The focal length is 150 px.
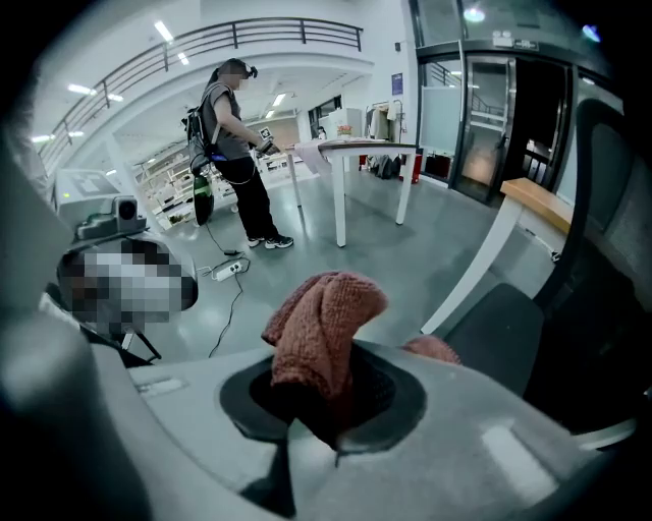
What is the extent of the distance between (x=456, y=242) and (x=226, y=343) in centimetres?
190.8

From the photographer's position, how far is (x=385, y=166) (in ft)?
8.221

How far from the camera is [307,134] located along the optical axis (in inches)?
194.80

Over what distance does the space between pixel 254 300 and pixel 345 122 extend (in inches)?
160.40

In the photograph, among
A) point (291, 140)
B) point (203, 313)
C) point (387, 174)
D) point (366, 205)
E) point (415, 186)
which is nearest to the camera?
point (203, 313)

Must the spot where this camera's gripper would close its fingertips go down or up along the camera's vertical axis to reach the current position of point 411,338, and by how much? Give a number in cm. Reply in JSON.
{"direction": "down", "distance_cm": 31.7}

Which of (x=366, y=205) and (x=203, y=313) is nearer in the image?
(x=203, y=313)

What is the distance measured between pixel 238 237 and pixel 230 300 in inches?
34.02

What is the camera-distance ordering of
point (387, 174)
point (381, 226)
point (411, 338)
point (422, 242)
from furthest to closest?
point (387, 174) → point (381, 226) → point (422, 242) → point (411, 338)

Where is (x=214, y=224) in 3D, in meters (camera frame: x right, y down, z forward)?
(-1.655, -0.588, 1.931)

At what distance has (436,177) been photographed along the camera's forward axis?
2.367 meters

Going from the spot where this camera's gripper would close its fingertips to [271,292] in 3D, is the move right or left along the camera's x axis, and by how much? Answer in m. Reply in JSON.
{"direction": "left", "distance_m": 0.365}

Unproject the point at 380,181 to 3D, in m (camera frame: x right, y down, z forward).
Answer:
(0.944, -1.480, 2.485)

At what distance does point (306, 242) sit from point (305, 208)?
2.592 feet

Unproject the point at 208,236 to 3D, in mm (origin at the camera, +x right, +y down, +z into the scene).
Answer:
(-1539, -360, 1691)

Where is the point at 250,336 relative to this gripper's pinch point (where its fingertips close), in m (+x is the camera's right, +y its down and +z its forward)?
(-0.428, 0.352, 0.664)

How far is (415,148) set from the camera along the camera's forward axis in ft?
2.956

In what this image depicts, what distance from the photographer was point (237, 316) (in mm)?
864

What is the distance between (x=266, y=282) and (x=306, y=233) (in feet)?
2.058

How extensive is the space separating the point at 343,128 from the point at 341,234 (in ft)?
4.060

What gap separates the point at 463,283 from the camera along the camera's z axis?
0.411 m

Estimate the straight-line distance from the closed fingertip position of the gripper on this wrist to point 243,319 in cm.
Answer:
94.3

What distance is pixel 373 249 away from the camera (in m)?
1.180

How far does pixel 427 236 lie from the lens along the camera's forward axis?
1242 millimetres

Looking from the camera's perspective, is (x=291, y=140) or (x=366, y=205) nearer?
(x=366, y=205)

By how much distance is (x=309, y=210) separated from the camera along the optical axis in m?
1.849

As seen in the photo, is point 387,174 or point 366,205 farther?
point 387,174
